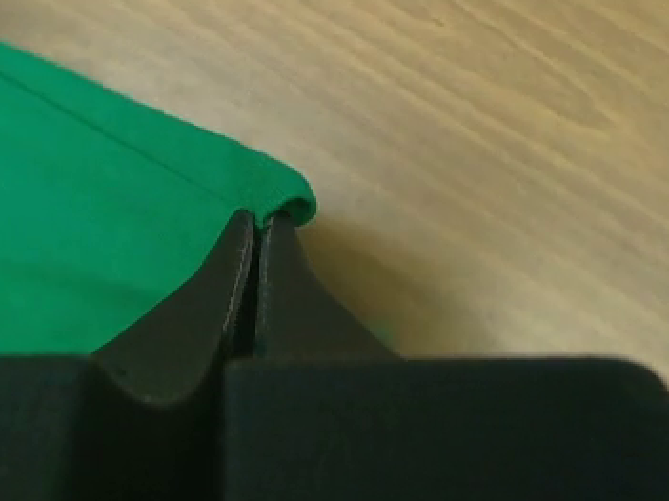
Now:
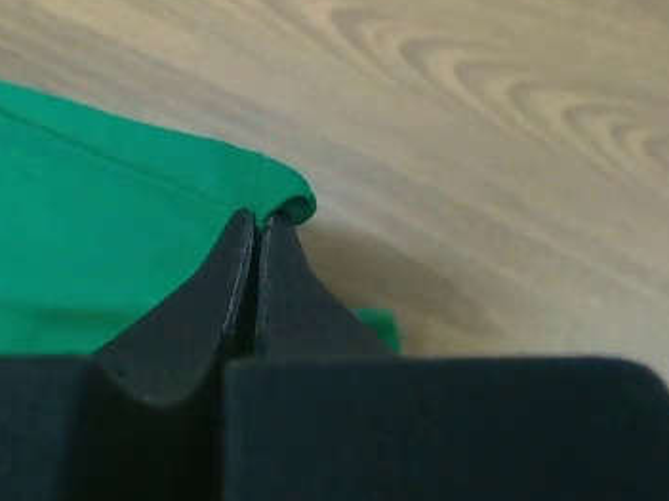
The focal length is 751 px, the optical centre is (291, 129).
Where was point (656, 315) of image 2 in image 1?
out of view
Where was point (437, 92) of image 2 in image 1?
out of view
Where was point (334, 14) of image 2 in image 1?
out of view
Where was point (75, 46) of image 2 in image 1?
out of view
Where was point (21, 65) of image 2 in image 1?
out of view
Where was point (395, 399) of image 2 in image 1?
on the gripper
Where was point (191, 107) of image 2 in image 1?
out of view
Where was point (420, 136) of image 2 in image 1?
out of view
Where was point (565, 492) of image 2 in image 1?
on the gripper
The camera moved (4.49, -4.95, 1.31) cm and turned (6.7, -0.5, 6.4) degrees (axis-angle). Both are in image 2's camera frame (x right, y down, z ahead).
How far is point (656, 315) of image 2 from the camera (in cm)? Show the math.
Same point in image 1: out of view, so can't triangulate
Depth ≈ 22.7 cm
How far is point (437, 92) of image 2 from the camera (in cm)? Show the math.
Same point in image 1: out of view, so can't triangulate
Depth ≈ 26.5 cm
